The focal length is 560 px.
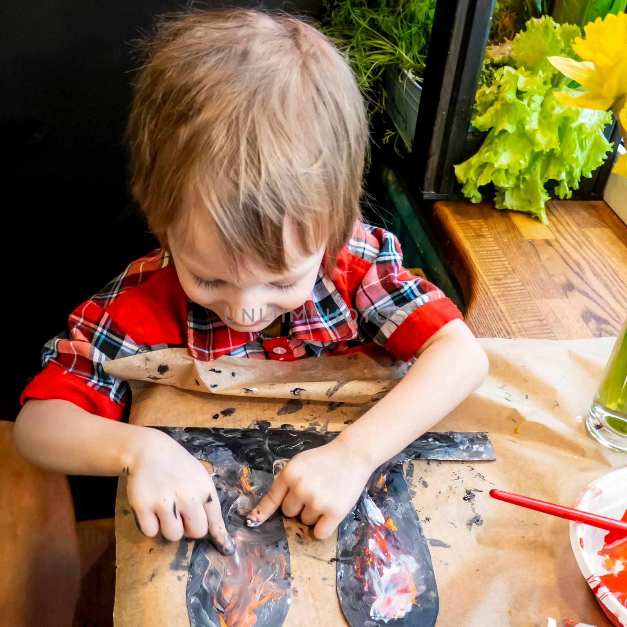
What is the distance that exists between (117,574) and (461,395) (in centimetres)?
44

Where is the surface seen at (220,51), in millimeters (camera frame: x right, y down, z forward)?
(-101, -284, 612)

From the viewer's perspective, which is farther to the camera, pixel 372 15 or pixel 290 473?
pixel 372 15

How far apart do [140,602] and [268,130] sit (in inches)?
18.5

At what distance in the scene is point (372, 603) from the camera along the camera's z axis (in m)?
0.53

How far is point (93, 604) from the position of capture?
89 centimetres

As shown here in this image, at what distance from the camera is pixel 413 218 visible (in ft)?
3.94

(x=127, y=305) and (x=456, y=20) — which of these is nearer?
(x=127, y=305)

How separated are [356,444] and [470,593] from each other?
189 mm

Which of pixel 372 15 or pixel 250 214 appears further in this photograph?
pixel 372 15

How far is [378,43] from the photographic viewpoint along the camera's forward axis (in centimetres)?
127

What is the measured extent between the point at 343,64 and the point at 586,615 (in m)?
0.64

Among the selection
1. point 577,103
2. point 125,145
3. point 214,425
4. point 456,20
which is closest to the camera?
point 577,103

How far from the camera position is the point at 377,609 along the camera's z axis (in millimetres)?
526

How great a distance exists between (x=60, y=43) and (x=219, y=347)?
81 centimetres

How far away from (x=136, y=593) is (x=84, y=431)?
8.0 inches

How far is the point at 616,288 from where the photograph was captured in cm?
94

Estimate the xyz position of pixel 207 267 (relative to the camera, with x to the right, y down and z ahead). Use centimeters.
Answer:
(-12, -5, 61)

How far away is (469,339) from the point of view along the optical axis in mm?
754

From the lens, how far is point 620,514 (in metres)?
0.59

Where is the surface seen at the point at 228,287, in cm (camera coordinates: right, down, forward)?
(-10, -3, 64)

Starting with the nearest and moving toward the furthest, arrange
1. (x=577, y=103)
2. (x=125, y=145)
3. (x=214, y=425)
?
1. (x=577, y=103)
2. (x=214, y=425)
3. (x=125, y=145)

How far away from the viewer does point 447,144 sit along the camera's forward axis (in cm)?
108
